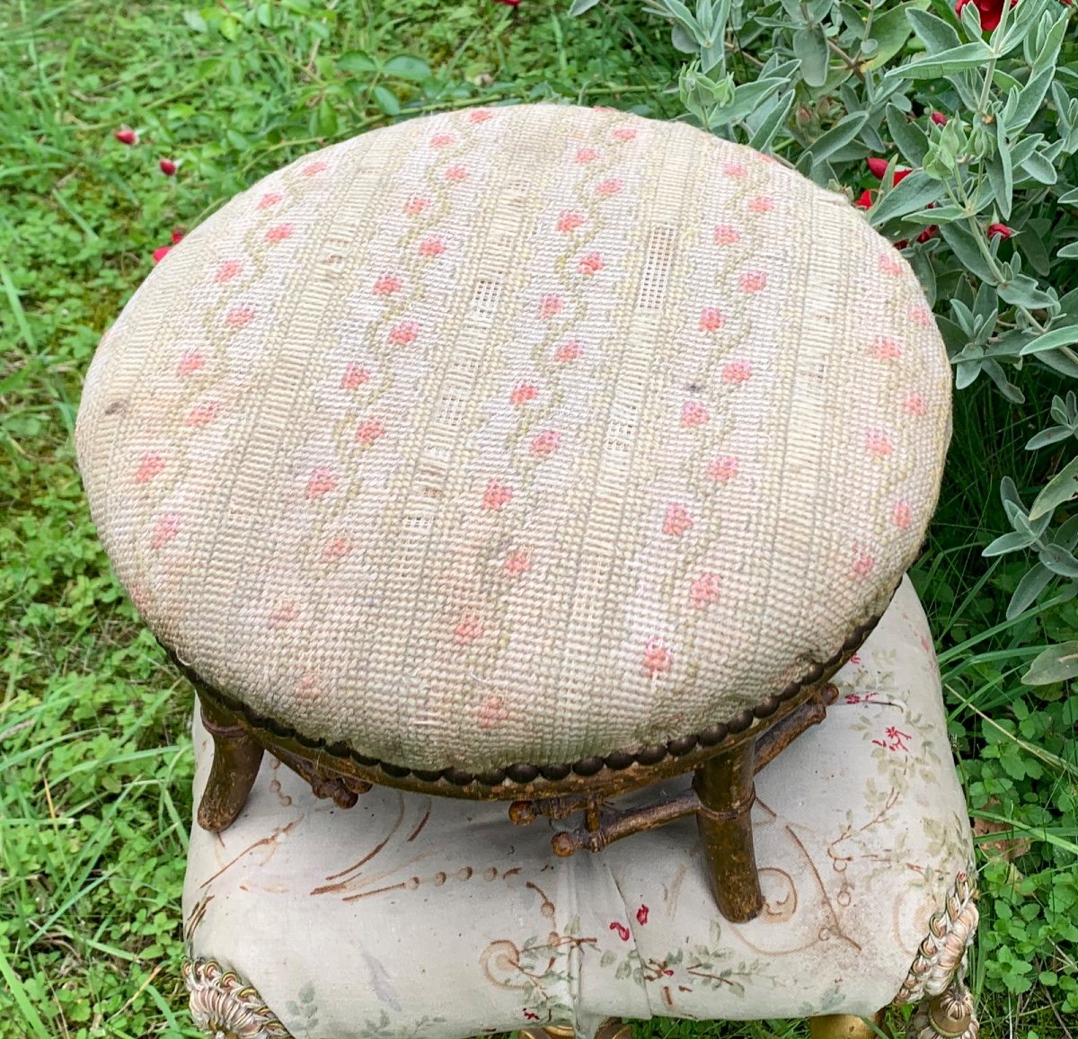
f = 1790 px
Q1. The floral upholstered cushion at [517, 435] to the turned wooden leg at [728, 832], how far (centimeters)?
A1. Roughly 18.9 centimeters in a straight line.

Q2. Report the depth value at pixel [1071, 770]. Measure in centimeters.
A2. 94.1 centimeters, roughly.

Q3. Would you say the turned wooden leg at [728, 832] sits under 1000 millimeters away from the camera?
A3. Yes.

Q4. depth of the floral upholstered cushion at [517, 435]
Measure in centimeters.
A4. Looks like 68.6 centimeters.

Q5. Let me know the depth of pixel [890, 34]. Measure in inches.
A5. It's roughly 36.0 inches from the lens.

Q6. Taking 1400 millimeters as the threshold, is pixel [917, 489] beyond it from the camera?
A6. No.

